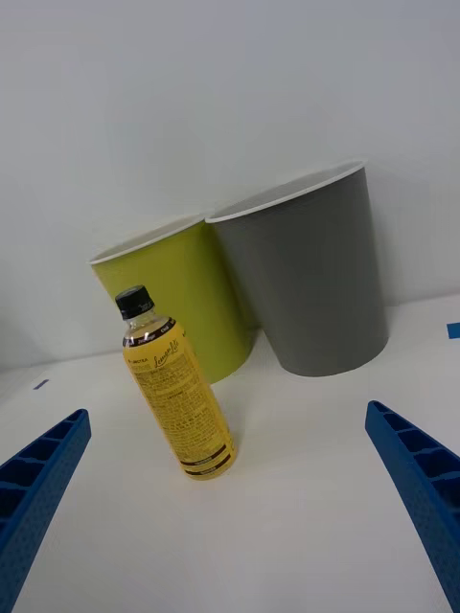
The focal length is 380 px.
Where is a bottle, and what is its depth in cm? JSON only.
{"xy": [160, 356], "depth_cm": 33.6}
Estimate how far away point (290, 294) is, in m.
0.432
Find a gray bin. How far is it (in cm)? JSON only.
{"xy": [309, 264], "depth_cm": 41.0}
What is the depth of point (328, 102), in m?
0.487
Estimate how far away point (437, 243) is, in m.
0.528
